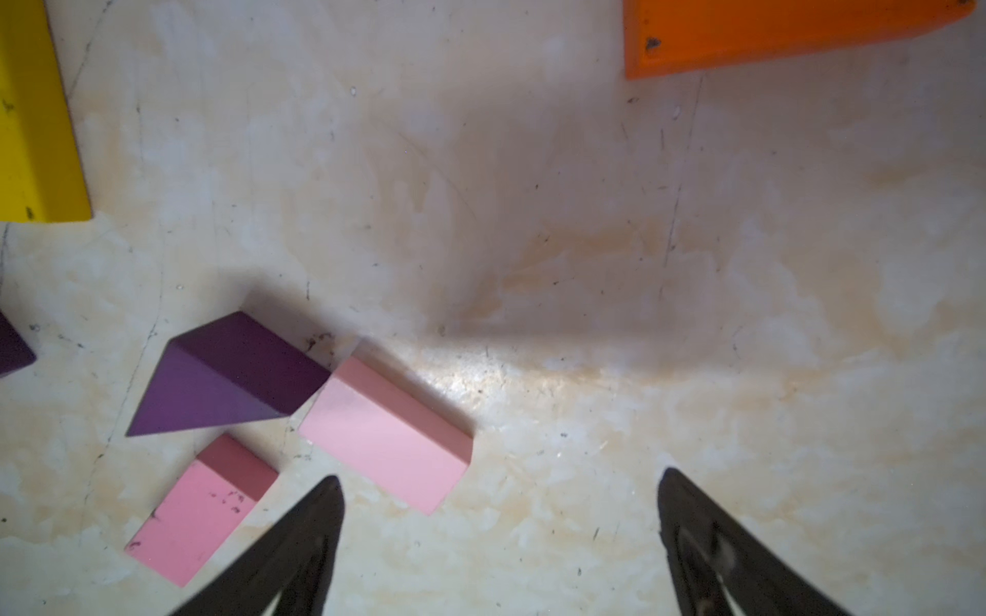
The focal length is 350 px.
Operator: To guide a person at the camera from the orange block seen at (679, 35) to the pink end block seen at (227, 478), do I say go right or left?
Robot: left
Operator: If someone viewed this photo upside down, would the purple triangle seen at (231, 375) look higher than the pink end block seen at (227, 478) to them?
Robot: no
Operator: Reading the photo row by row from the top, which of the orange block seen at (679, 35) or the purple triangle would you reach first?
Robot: the orange block
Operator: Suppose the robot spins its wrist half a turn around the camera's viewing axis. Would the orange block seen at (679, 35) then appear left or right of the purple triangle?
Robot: left
